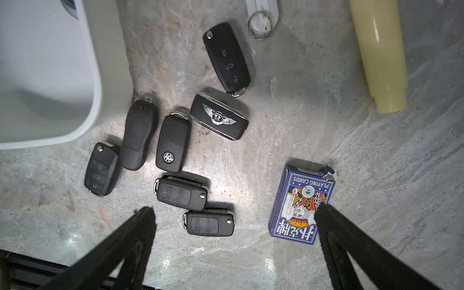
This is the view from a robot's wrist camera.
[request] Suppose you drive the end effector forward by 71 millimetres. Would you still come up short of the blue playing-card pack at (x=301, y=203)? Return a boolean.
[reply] True
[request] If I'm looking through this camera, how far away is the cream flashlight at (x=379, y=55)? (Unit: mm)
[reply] 172
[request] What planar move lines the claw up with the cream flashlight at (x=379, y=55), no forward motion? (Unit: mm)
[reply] right 151, up 89
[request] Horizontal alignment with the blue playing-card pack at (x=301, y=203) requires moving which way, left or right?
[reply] right
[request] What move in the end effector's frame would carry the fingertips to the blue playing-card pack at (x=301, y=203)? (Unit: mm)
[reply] right 83, down 66, forward 90
